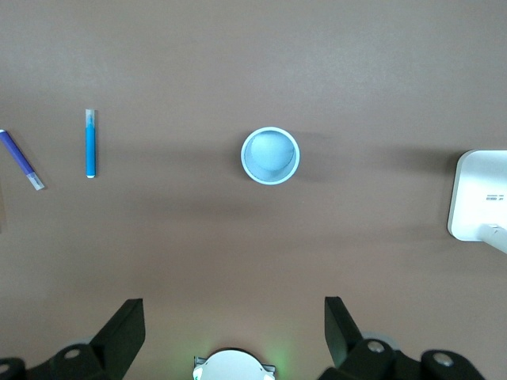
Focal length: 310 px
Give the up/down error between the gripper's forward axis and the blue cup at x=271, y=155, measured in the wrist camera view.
78mm up in the tool frame.
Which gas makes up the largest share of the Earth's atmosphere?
Nitrogen makes up the largest share of the Earth's atmosphere.
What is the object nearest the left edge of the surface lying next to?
It is a dark blue marker lying on the surface next to a lighter blue marker.
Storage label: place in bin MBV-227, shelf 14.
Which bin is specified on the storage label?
Bin MBV-227
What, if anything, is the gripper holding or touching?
The gripper does not appear to be holding or touching any object.
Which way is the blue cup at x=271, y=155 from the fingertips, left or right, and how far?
44mm to the right to line up with the blue cup at x=271, y=155.
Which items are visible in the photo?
The photo shows two pen-like markers, a round light blue cup, a white device at the right edge, and black gripper fingers with a white rounded part between them.
